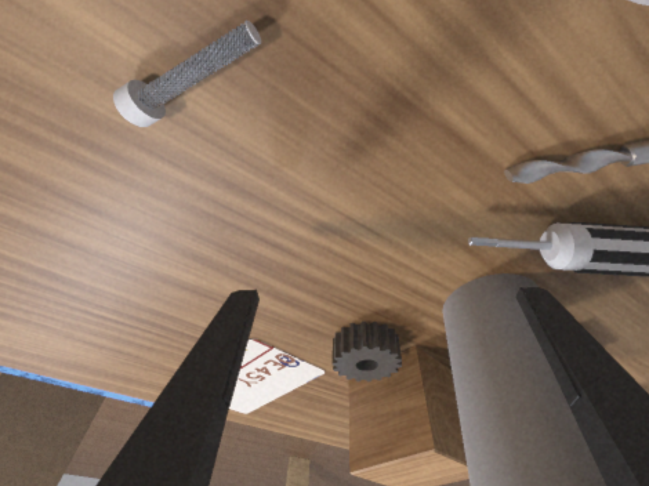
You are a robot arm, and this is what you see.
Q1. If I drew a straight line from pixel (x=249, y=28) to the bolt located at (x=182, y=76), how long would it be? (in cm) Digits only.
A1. 2.2

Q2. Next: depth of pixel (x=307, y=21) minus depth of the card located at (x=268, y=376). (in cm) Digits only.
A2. -13.1

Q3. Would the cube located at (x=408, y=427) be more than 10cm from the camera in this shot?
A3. Yes

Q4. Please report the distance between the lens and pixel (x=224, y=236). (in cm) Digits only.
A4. 13.4

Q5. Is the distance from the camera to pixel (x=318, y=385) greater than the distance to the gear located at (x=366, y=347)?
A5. Yes

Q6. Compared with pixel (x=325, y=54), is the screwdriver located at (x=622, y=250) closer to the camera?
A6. No

